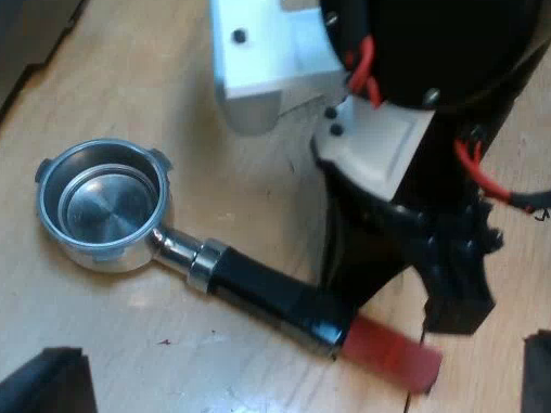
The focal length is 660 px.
How far from the camera would you say the spot at (x=87, y=289) is? A rough figure will do.
Estimated at 33 cm.
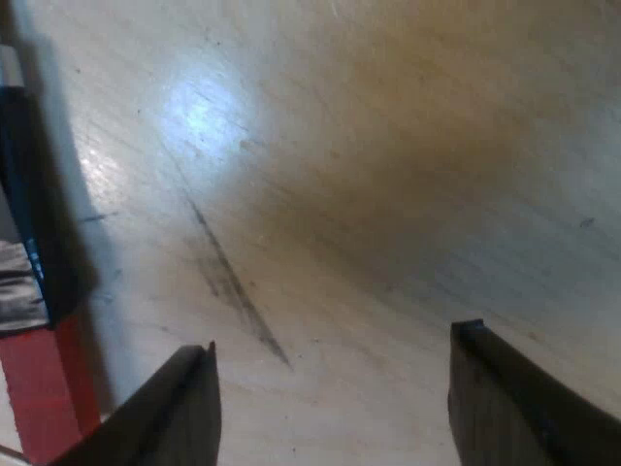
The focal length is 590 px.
How far from the camera would you say the spot at (x=431, y=76) is? A rough figure will do.
Estimated at 19 cm.
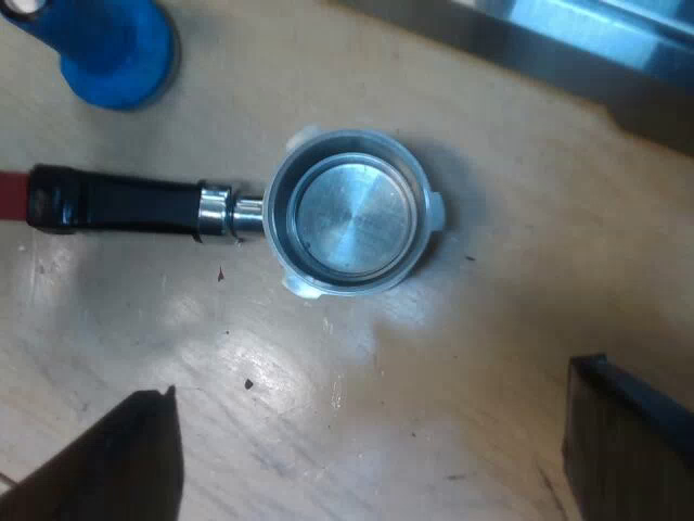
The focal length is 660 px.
How far from the camera would you say the spot at (x=373, y=223) is? A rough figure will do.
Estimated at 25 cm.
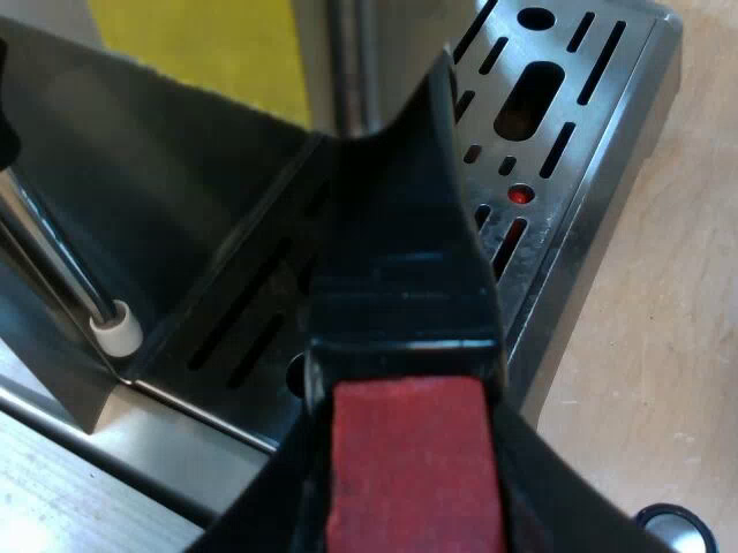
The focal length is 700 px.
How far from the camera would you say the spot at (x=251, y=319) is? A rough figure will do.
Estimated at 25 cm.
